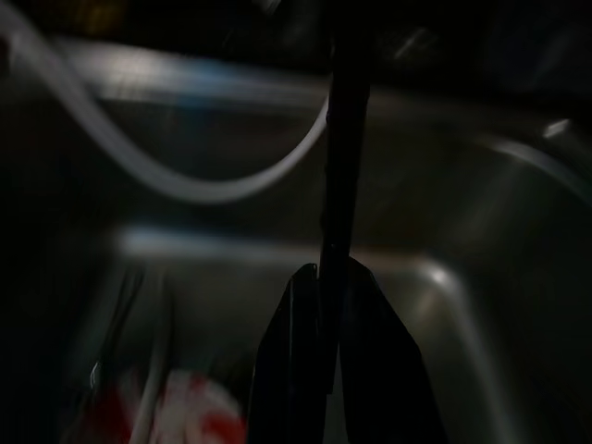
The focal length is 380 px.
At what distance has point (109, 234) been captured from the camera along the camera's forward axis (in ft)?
1.321

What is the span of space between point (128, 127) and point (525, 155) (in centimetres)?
35.6

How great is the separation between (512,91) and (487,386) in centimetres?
28.3

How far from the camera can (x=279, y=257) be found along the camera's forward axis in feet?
1.397

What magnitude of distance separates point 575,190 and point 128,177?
1.280 ft

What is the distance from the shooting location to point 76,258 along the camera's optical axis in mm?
385

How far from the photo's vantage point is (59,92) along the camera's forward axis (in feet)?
1.003

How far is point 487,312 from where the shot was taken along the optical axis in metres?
0.368

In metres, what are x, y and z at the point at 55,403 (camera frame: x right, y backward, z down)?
(-0.201, -0.309, 0.160)

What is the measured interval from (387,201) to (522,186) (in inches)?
4.84

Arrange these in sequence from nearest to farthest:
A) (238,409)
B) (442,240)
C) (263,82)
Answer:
(238,409) → (263,82) → (442,240)

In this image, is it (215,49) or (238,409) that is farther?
(215,49)

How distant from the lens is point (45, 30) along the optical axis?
0.319 meters

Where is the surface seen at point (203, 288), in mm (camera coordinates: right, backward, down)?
(-99, -400, 82)

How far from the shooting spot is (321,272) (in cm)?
8.4

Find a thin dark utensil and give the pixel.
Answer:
[340,138]

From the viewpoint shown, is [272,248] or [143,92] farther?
[272,248]

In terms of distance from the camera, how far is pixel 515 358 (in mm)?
332
